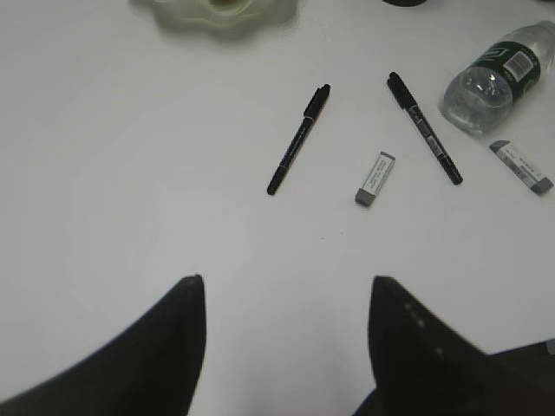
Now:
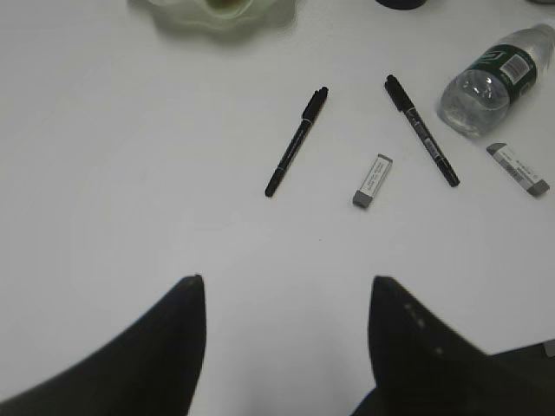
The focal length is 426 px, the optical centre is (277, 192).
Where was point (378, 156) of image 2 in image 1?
[381, 154]
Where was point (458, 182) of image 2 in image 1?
[461, 180]
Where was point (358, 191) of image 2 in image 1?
[361, 190]
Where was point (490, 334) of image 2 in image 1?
[493, 332]
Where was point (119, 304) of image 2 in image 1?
[121, 303]
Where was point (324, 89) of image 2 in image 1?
[326, 87]
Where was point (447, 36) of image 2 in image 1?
[449, 33]
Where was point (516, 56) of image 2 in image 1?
[519, 53]
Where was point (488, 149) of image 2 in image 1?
[491, 147]
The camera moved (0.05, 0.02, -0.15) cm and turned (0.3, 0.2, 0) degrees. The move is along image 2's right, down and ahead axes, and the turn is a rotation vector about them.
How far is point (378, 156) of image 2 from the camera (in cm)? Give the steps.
Match in image 1: (381, 154)
Lens distortion: small
Corrected for the turn = (381, 154) rotated by (-0.3, -0.2, 0) degrees = (379, 156)
Disparity in x = 379 − 378 = 1 px, too small to triangulate
Depth ≈ 40.5 cm
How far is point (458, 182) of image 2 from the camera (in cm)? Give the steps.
Match in image 1: (461, 180)
Lens distortion: small
Corrected for the turn = (461, 180) rotated by (-0.3, -0.2, 0) degrees = (459, 182)
Disparity in x = 459 − 458 = 1 px, too small to triangulate
Depth ≈ 40.0 cm
